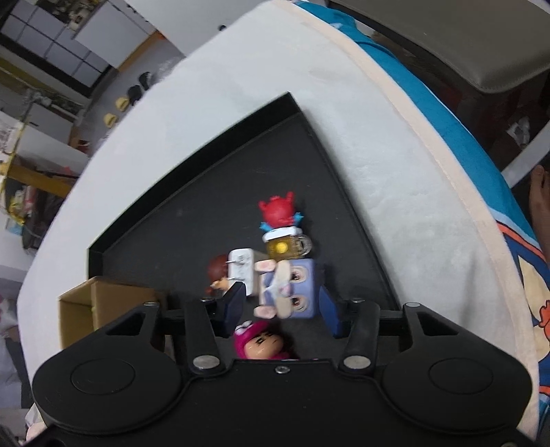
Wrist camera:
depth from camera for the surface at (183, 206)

11.5 inches

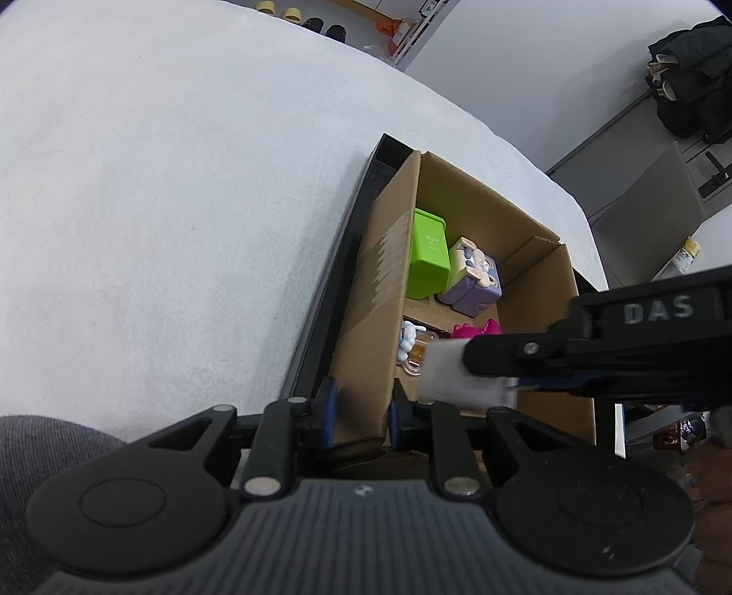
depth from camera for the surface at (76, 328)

5.9 inches

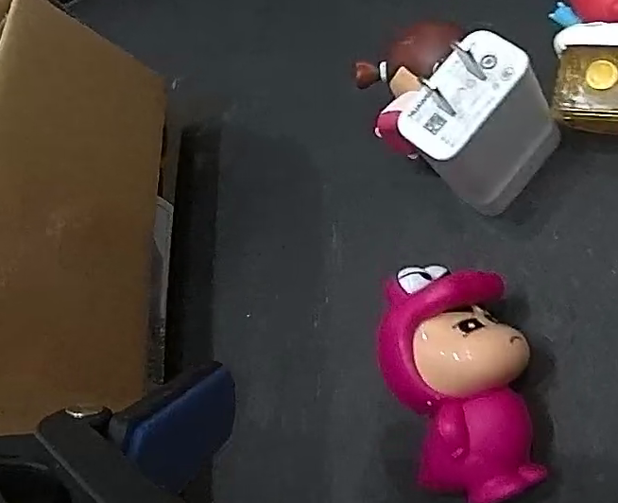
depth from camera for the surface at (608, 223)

7.3 inches

